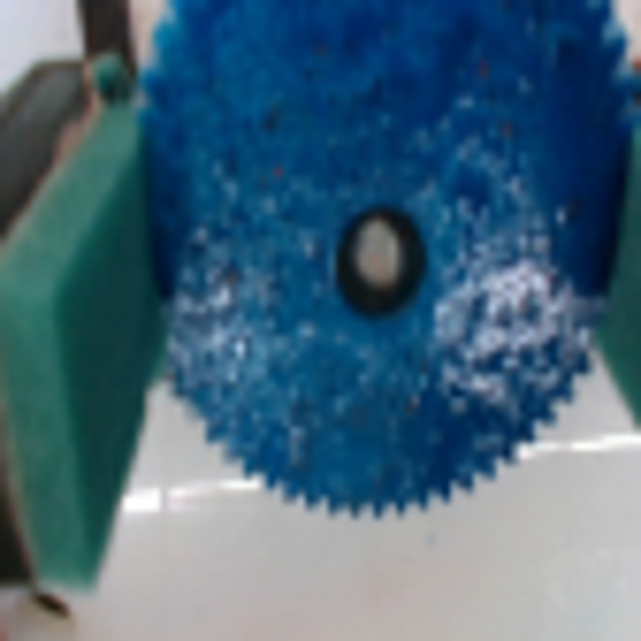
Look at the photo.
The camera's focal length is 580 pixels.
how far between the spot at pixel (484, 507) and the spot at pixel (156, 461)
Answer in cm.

21.2

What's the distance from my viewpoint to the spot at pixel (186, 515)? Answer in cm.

35.4

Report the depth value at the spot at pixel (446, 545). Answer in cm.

35.6

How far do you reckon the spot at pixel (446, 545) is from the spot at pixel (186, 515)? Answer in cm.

16.9

